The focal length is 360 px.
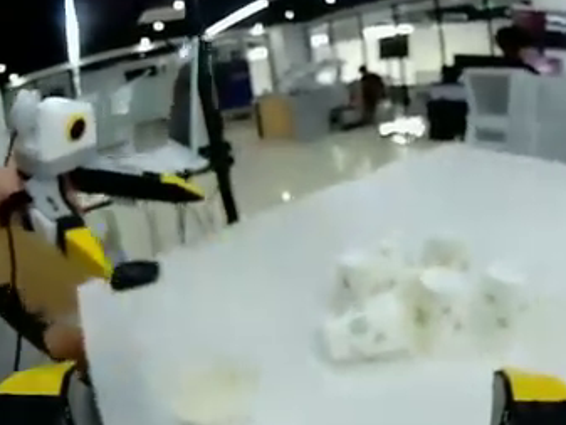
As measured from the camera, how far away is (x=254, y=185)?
12.559 ft

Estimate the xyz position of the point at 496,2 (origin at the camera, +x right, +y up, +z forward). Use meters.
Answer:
(3.185, 3.154, 3.954)

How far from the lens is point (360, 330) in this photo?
0.328 metres

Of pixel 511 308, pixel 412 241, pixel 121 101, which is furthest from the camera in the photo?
pixel 121 101

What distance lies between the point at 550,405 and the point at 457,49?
591.5cm

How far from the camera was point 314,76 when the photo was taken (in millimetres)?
5379

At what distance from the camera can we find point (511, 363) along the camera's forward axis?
0.290 meters

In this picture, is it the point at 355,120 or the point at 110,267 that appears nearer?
the point at 110,267

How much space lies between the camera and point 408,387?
11.90 inches

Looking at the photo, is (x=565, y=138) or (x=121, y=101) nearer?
(x=565, y=138)

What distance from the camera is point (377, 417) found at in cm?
27.7

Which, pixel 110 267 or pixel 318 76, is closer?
pixel 110 267

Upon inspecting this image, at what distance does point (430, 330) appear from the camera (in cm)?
32.4

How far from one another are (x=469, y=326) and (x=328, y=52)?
18.597 ft

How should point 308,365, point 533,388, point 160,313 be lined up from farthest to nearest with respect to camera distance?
point 160,313
point 308,365
point 533,388

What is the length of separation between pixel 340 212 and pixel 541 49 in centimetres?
270.5

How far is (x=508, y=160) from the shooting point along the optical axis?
91.1cm

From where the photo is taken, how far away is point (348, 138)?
516.4cm

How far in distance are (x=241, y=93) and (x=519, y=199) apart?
536.8 cm

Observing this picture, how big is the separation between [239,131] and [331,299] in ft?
17.804

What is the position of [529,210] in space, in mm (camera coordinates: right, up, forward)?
(494, 5, 592)

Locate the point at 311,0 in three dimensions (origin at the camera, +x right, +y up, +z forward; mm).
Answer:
(460, 3413, 5026)

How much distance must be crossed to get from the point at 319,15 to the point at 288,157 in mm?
2503
